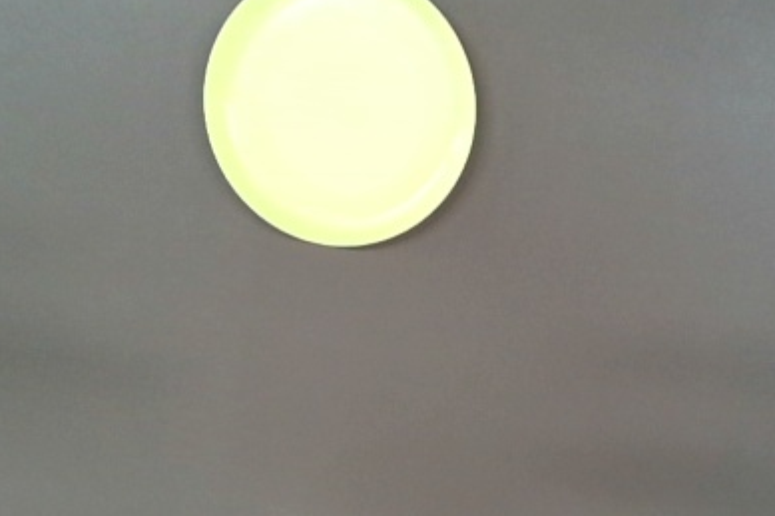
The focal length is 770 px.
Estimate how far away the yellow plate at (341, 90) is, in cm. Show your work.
Real size: about 18.6 cm
Opposite edges: (240, 4), (439, 203)
Size in the image = sqrt((439 - 240)^2 + (203 - 4)^2) = 281 px
Depth = focal length * real size / size in the image = 770 * 18.6 / 281 = 51.0 cm
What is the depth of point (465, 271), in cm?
57.6
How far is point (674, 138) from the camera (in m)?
0.55
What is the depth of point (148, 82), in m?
0.54
